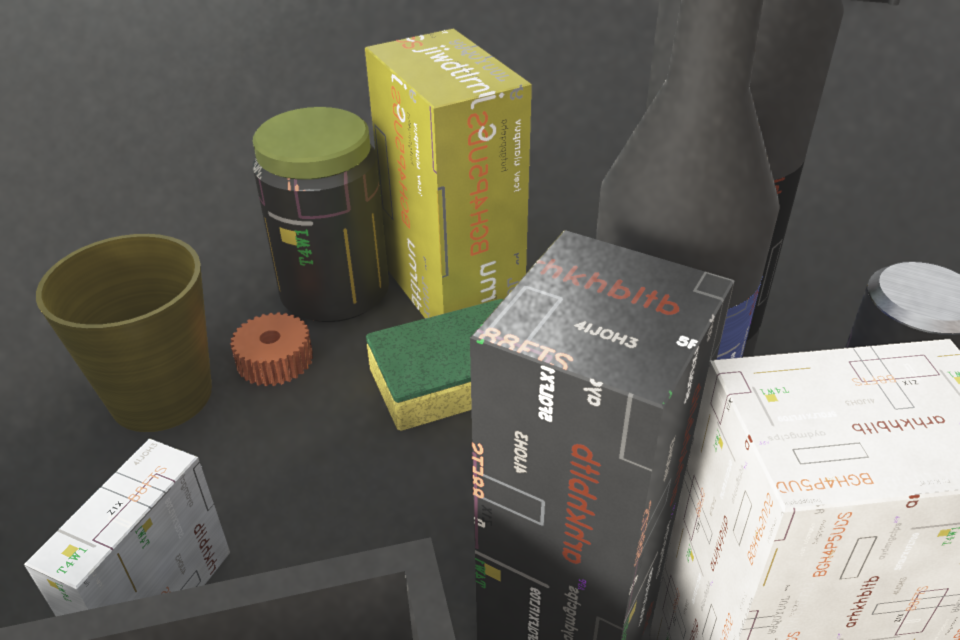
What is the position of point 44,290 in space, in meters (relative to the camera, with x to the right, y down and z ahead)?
(-0.244, -0.017, 0.472)

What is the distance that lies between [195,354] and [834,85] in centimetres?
71.3

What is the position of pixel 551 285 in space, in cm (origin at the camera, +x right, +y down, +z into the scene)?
(2.6, -1.2, 30.0)

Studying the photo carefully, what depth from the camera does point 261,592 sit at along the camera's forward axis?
292 millimetres

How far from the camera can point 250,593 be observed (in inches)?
11.49

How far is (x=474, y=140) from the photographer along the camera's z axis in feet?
1.60

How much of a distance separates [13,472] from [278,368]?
16.1 centimetres

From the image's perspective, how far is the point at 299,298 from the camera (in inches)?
22.68

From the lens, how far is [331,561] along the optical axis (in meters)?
0.30

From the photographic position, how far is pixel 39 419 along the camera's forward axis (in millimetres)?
523

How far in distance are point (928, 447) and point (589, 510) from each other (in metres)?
0.11

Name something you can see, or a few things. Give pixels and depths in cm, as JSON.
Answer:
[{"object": "jar", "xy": [322, 212], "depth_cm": 52.8}, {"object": "box", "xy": [450, 169], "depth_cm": 49.1}]

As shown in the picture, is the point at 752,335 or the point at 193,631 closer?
the point at 193,631

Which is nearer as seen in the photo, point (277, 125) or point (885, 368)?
point (885, 368)

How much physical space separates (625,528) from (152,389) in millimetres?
308

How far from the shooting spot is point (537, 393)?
10.98 inches

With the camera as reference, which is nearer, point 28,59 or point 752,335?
point 752,335

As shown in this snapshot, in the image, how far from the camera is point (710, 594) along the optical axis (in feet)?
1.02
